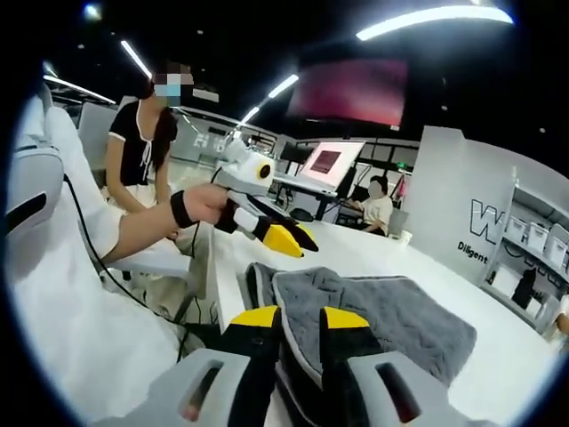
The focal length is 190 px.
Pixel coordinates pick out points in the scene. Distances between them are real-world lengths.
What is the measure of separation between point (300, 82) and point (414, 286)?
103.8 cm

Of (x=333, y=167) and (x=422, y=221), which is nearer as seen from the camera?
(x=333, y=167)

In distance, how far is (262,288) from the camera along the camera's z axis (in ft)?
0.622

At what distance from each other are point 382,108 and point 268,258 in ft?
2.071

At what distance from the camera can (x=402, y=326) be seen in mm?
184

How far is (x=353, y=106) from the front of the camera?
0.610m

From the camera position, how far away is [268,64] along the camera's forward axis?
95.46 inches

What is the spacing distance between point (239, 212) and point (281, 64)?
3.444 metres

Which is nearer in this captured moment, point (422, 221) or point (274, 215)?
point (274, 215)

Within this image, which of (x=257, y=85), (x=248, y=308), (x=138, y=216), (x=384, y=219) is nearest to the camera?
(x=248, y=308)

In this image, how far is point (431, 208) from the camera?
2159 mm

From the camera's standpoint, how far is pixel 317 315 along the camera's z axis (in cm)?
17.2

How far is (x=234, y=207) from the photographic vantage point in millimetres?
253

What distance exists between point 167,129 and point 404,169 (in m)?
3.836

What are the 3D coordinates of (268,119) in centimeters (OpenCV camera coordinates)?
(-82.7, -311.8, 509.4)

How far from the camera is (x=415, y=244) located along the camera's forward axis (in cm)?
230.5

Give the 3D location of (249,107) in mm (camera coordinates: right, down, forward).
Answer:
(-1283, -3213, 4449)
